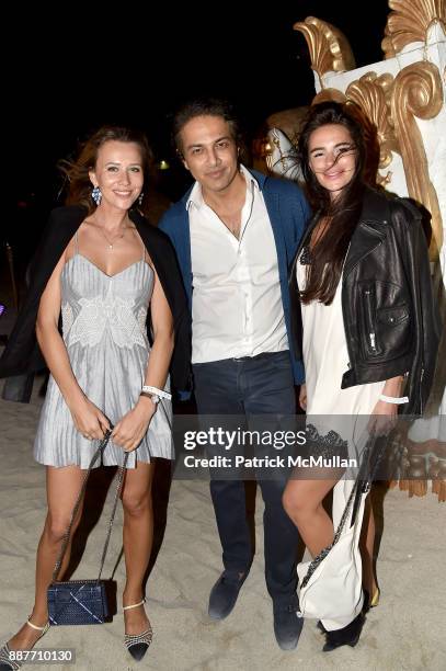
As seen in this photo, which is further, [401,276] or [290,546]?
[290,546]

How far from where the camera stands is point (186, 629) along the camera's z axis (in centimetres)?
261

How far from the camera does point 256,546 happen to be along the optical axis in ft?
10.7

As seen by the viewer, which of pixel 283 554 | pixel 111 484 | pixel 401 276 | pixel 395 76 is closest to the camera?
pixel 401 276

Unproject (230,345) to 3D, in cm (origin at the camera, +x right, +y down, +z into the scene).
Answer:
(3, 4, 243)

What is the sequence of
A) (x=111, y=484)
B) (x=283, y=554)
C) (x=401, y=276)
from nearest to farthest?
1. (x=401, y=276)
2. (x=283, y=554)
3. (x=111, y=484)

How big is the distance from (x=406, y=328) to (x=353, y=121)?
747 millimetres

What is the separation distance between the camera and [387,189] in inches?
138

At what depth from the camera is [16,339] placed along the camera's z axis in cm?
225

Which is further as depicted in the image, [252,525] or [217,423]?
[252,525]

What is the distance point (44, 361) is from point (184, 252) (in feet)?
2.29

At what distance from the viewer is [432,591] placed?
2783mm

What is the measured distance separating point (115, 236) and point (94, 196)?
0.18m

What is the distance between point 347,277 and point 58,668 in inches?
73.5

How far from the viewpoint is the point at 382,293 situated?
208cm

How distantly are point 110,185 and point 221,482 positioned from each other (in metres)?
1.31

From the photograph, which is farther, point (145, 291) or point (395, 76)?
point (395, 76)

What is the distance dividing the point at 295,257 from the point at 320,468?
31.0 inches

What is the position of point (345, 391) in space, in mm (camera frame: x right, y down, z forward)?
(437, 201, 2158)

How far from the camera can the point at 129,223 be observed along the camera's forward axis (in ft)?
7.55

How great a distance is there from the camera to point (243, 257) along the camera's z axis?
2.36 metres

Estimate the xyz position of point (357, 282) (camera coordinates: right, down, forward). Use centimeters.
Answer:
(46, -18, 207)

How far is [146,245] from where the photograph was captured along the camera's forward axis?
7.42ft
